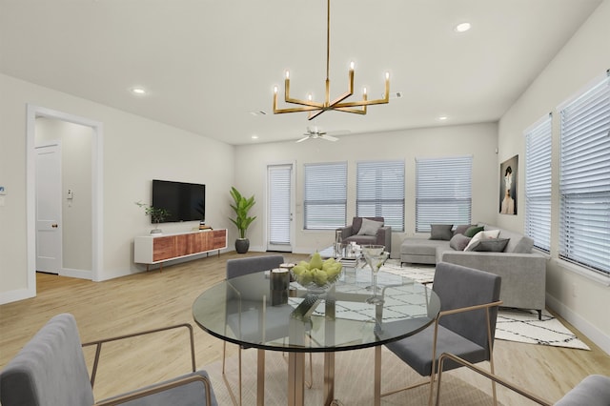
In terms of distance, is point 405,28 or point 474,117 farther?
point 474,117

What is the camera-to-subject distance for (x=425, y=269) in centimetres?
557

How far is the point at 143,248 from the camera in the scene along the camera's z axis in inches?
210

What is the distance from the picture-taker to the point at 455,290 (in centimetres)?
185

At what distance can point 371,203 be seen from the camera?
23.1ft

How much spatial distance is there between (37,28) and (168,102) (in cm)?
205

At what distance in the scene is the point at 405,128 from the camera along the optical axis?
661 cm

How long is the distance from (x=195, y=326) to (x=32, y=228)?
280 cm

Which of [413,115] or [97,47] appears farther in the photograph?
[413,115]

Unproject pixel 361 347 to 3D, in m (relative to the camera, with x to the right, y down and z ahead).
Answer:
(0.18, 0.47, 1.04)

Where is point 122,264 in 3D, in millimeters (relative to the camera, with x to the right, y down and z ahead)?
(-2998, 1010, 5273)

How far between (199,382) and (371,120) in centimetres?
544

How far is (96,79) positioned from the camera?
3.99 meters

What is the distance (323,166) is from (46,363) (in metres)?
6.87

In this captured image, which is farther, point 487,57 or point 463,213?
point 463,213

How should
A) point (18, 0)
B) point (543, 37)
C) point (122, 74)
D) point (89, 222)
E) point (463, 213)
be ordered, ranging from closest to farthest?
point (18, 0), point (543, 37), point (122, 74), point (89, 222), point (463, 213)

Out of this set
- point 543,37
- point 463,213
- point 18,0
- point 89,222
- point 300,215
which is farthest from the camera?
point 300,215

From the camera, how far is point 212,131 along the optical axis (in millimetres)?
6758

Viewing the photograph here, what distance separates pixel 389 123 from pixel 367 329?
18.2 ft

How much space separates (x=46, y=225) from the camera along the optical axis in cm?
552

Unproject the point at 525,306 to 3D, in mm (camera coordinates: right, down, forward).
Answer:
(2200, 1031, 3201)

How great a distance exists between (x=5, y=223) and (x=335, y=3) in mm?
4420

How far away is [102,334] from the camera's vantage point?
2.81 m
